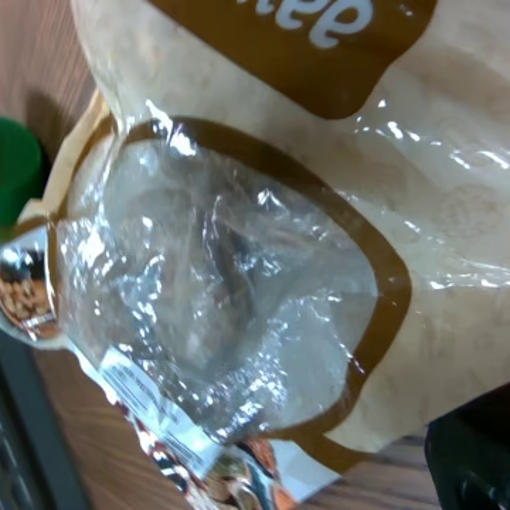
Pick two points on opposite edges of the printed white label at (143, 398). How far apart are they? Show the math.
Real size ≈ 4.9 cm
Edge pixels: (103, 359), (212, 465)
Size in pixels = sqrt((212 - 103)^2 + (465 - 359)^2) = 152 px
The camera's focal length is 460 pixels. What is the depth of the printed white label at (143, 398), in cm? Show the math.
Depth = focal length * real size / size in pixels = 460 * 4.9 / 152 = 14.8 cm
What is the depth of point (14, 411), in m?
0.423
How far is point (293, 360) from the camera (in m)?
0.104
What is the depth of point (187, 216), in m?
0.104
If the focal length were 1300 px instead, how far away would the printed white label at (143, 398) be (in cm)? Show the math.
Depth = focal length * real size / size in pixels = 1300 * 4.9 / 152 = 41.9 cm
